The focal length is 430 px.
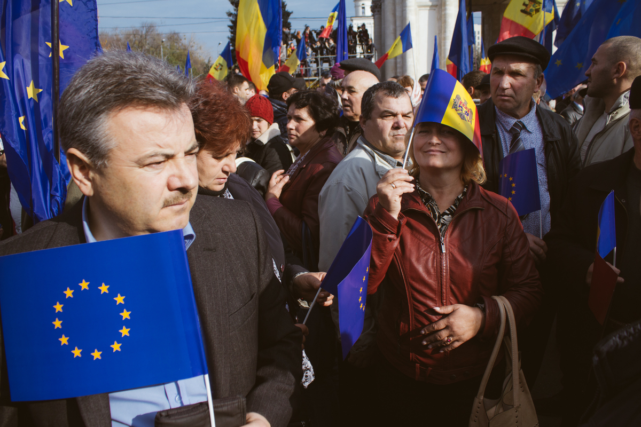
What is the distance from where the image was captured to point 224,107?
2039mm

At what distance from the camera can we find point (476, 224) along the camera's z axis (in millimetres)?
2045

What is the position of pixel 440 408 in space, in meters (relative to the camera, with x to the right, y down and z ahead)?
(0.58, 0.95, 2.08)

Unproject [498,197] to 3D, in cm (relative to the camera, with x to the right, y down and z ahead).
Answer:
(89, -8, 215)

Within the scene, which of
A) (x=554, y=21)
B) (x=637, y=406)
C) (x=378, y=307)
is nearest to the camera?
(x=637, y=406)

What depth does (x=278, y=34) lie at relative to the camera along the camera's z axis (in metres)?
7.62

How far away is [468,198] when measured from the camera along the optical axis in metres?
2.09

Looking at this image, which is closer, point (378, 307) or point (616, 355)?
point (616, 355)

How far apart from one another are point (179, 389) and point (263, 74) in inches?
247

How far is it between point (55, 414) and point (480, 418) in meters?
1.62

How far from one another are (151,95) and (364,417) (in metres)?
2.18

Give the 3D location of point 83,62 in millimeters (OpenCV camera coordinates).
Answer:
(-1410, -896, 2541)

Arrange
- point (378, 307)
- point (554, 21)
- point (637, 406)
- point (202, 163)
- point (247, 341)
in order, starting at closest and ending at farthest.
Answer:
point (637, 406), point (247, 341), point (202, 163), point (378, 307), point (554, 21)

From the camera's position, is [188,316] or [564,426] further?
[564,426]

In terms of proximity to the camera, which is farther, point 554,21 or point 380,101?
point 554,21

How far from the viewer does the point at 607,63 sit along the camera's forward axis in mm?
3242

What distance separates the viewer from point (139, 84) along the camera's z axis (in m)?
1.25

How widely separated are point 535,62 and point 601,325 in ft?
6.00

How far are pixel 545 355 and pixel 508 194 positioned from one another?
2.34 metres

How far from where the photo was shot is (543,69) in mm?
3176

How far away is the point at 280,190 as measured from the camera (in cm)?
337

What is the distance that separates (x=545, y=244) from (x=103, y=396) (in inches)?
94.2

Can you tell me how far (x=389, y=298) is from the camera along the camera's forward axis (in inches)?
86.9
